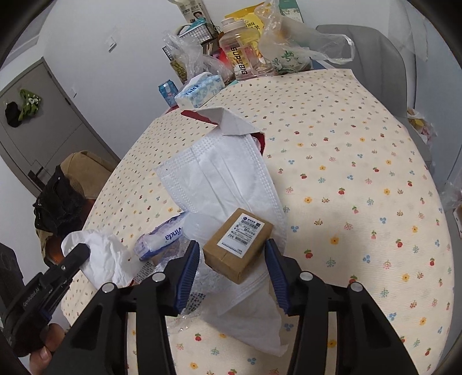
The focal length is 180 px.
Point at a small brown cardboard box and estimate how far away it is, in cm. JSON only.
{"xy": [231, 250], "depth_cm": 10.8}
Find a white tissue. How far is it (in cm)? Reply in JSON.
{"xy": [111, 262], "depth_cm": 13.8}
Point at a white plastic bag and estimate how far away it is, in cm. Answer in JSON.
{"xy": [289, 55], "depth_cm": 30.2}
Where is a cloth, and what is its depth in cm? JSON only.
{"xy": [329, 134], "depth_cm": 20.6}
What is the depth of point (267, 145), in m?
0.240
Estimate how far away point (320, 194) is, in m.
0.163
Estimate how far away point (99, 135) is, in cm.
135.0
